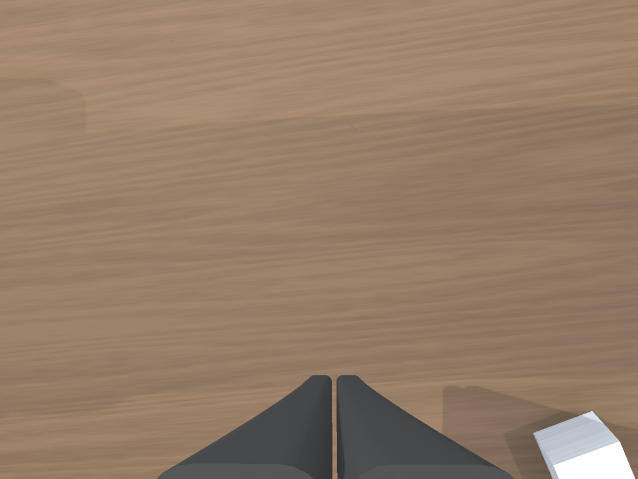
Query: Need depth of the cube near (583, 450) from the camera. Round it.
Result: Approx. 0.19 meters.
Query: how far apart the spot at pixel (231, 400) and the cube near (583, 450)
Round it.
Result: Approx. 0.13 meters.
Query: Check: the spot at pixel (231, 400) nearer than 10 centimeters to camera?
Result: No.
